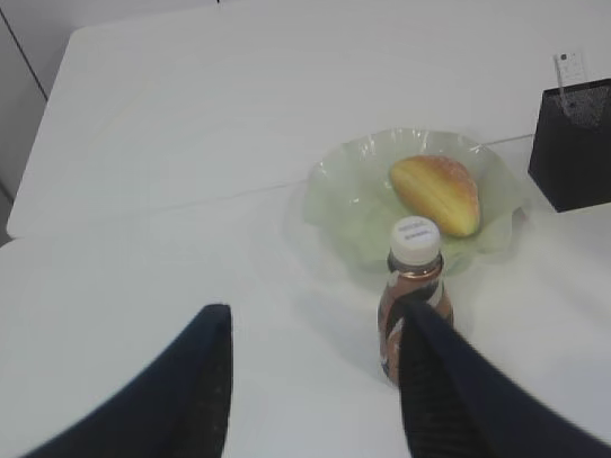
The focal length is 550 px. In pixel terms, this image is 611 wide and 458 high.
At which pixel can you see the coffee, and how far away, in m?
[415,254], 0.357 m

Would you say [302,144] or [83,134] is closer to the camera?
[302,144]

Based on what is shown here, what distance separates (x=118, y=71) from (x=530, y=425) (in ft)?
3.178

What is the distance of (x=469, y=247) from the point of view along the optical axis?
0.524 m

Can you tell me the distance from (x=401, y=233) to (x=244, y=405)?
0.698 feet

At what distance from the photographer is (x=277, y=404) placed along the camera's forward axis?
46.6cm

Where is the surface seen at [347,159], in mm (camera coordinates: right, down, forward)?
(47, -78, 614)

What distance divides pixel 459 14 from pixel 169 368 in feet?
3.105

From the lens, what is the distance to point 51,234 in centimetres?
65.6

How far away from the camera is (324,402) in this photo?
46.2 cm

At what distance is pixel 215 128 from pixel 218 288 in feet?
0.954

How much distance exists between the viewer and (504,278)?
52.5 centimetres

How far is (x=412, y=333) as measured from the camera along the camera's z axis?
0.108 metres

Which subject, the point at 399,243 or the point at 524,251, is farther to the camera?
the point at 524,251

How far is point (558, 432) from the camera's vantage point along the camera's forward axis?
0.243 ft

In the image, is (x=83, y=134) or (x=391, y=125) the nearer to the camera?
(x=391, y=125)

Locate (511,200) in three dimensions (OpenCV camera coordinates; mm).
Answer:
(196, -27, 531)

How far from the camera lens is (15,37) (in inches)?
42.55
